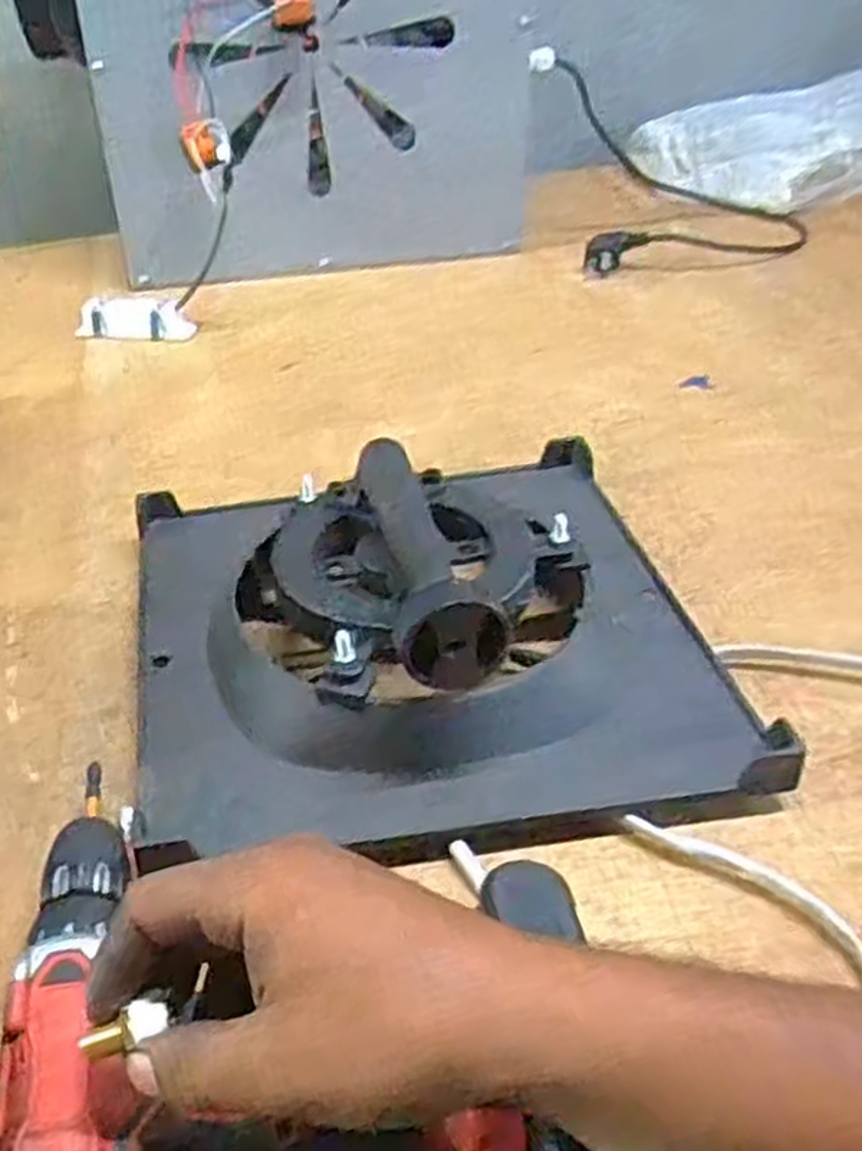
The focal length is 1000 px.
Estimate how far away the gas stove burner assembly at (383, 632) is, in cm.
52.4
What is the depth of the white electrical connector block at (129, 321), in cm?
93.6
